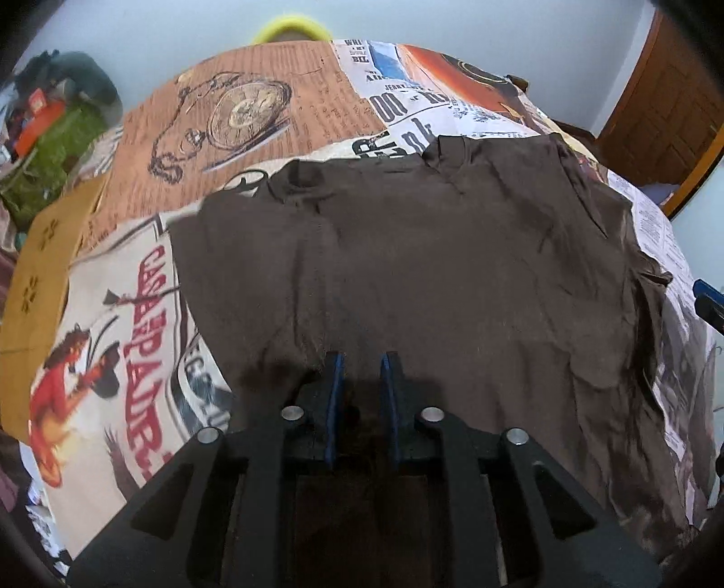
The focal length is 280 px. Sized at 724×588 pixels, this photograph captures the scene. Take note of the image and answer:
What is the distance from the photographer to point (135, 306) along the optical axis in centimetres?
18.6

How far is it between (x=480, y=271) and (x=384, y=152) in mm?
161

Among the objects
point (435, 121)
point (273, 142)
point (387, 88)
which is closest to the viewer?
point (435, 121)

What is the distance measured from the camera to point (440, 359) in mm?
120

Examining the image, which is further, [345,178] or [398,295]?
[345,178]

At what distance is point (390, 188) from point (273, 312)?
112 millimetres

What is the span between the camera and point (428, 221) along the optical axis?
156 millimetres

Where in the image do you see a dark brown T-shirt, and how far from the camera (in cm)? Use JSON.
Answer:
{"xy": [453, 272], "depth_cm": 13.8}

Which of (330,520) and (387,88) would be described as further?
(387,88)

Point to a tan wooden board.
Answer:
(41, 281)

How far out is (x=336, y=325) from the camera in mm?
124

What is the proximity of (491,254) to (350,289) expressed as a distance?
0.261 feet

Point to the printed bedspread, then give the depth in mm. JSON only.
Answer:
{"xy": [254, 113], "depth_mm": 294}

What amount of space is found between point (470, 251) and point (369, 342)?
2.93 inches

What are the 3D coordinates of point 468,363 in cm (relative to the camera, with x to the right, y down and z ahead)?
(4.9, 3.3, 12.1)

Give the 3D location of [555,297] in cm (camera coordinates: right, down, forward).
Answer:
(11.0, 0.3, 13.1)

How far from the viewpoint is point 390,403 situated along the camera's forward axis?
0.081m

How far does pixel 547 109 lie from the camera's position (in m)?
1.227

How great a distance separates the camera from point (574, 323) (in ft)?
0.420

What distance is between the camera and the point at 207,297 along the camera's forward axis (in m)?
0.124
